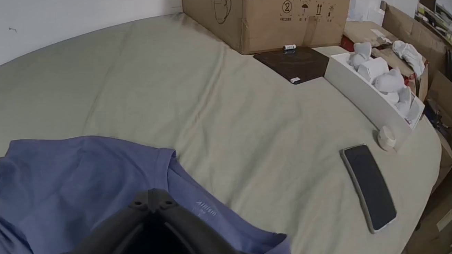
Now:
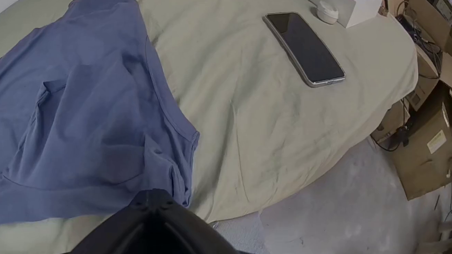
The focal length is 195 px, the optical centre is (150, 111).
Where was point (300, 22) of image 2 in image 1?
[369, 158]
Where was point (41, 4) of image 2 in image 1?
[81, 66]
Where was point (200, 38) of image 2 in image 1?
[291, 183]
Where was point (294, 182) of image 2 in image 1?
out of view
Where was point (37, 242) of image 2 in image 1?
out of view
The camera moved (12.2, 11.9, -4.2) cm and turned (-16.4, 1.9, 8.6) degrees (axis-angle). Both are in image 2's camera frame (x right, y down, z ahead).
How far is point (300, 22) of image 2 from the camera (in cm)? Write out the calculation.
Match in image 1: (369, 158)
Lens distortion: too large to triangulate
Depth: about 25.0 cm
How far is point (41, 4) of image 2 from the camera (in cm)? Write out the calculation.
Match in image 1: (81, 66)
Lens distortion: too large to triangulate
Depth: about 58.8 cm
